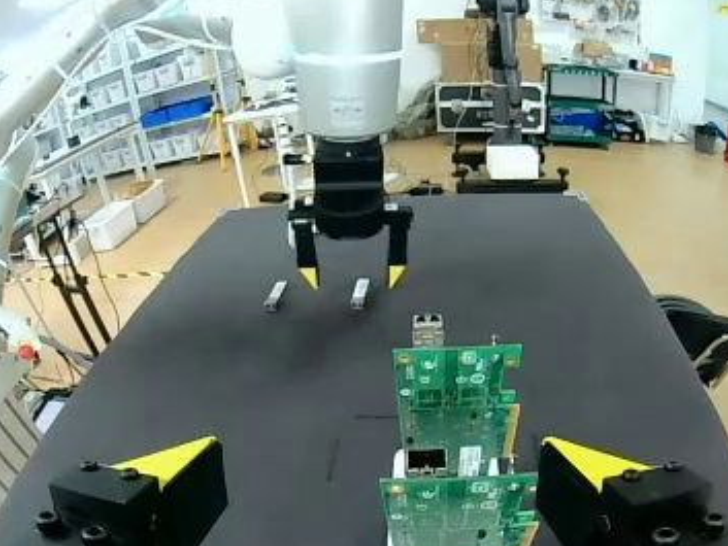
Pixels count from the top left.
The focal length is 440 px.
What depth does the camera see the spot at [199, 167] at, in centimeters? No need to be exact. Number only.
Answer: 423
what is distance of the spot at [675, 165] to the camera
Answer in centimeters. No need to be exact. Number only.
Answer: 284
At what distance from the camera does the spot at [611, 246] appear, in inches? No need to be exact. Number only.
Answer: 22
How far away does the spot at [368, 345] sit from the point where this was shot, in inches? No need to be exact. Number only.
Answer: 17
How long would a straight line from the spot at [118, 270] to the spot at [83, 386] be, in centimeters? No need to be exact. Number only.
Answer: 242
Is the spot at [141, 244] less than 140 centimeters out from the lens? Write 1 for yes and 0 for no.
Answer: 0
